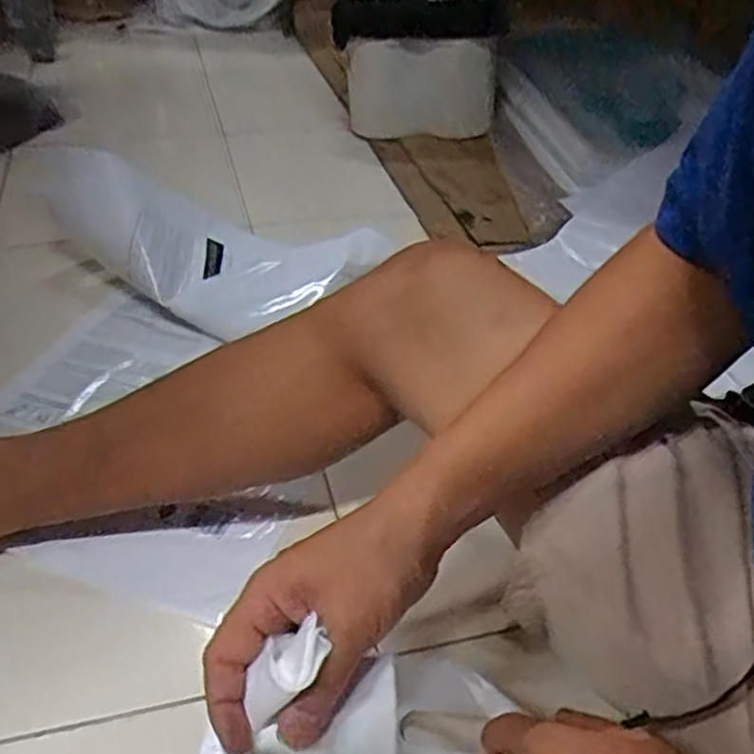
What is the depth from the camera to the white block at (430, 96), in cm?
120.0
